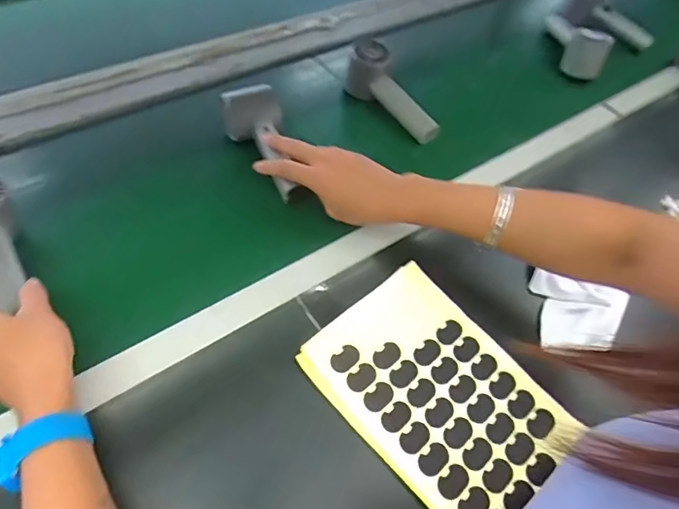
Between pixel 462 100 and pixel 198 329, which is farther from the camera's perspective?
pixel 462 100

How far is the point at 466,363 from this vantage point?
45.3 centimetres

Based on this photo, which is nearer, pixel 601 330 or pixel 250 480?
pixel 250 480

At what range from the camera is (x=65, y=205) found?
65.3cm

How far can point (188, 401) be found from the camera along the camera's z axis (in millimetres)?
403

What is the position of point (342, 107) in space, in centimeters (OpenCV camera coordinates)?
(0.4, -20.0, 66.8)

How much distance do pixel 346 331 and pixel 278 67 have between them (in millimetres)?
435

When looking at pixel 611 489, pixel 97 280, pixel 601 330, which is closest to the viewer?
pixel 611 489

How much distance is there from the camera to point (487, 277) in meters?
0.518

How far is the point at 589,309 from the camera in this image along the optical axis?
1.671 ft

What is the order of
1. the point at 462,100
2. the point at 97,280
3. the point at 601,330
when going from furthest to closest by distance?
the point at 462,100
the point at 97,280
the point at 601,330

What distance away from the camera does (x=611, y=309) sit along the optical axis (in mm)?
502

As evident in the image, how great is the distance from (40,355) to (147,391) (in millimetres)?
87

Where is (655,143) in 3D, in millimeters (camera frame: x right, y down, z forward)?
(470, -165, 728)

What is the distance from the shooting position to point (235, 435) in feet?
1.334

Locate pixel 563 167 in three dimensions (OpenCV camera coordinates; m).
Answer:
(0.311, -0.121, 0.679)

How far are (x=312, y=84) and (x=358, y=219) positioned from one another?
0.287 m

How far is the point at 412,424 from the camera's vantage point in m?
0.415

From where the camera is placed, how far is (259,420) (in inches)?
16.11

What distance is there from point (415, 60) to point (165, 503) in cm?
83.0

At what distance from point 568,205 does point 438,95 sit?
0.624 m

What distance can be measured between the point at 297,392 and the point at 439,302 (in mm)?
167

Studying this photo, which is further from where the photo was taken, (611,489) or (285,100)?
(285,100)
